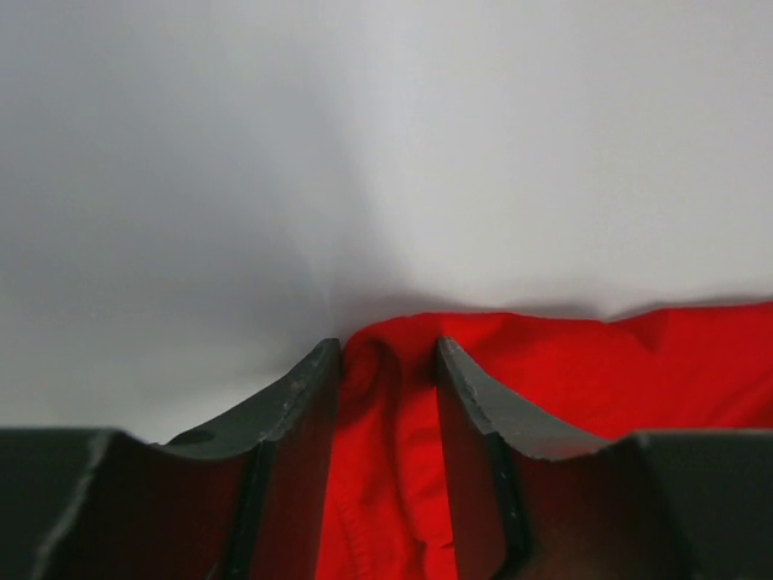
Estimate the left/right move needed to align the gripper with the red cloth located at <399, 485>. Reply in plain English. Relative to the jaws, the side-to-side position of the red cloth located at <399, 485> is 0.2 inches right.
